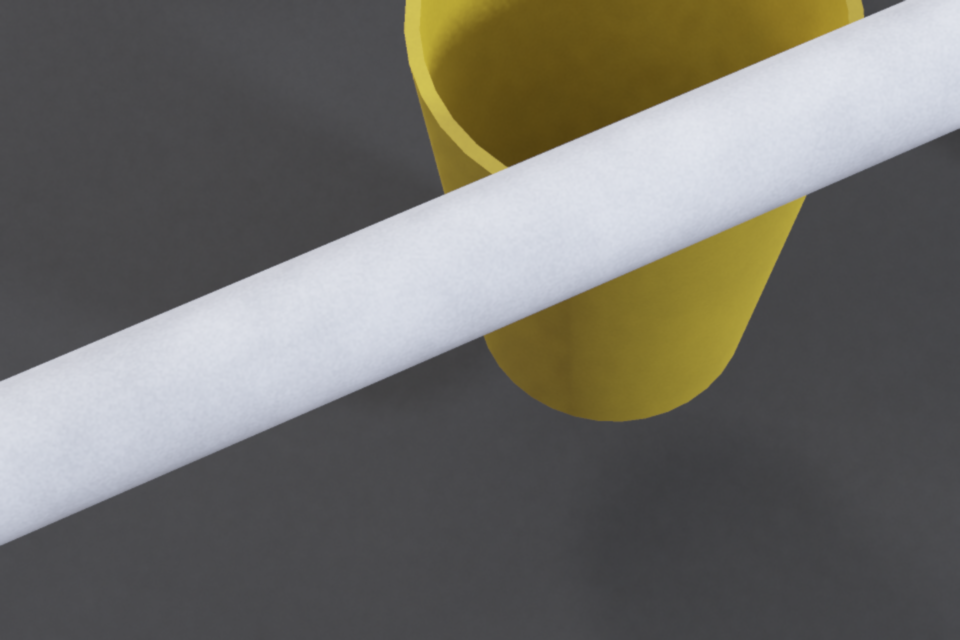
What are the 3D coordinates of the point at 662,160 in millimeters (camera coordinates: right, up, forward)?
(32, 28, 440)

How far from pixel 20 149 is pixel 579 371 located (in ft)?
0.64

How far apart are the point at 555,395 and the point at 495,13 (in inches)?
3.59

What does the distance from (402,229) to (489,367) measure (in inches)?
7.92

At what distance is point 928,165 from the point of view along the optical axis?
66.1 centimetres

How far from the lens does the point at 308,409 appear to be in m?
0.44

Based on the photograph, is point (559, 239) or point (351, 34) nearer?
point (559, 239)

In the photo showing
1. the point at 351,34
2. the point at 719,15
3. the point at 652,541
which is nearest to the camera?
the point at 719,15

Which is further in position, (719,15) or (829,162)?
(719,15)

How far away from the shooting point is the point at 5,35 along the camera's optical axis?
683mm

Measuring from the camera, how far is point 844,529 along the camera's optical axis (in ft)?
2.01

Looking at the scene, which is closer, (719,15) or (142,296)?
(719,15)

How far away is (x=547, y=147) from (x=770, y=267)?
72mm

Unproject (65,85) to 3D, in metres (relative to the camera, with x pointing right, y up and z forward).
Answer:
(-0.112, 0.063, 0.675)

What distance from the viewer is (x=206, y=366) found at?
422mm

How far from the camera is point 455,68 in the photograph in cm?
52.8

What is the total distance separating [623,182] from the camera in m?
0.44

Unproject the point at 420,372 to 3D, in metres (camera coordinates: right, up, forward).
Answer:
(-0.015, -0.013, 0.633)

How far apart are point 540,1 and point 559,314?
7.1cm

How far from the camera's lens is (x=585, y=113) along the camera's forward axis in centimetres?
57.8

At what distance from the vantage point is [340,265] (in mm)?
430

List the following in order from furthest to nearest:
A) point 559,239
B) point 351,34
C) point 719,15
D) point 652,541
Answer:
point 351,34 → point 652,541 → point 719,15 → point 559,239

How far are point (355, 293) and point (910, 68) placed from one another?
109 millimetres
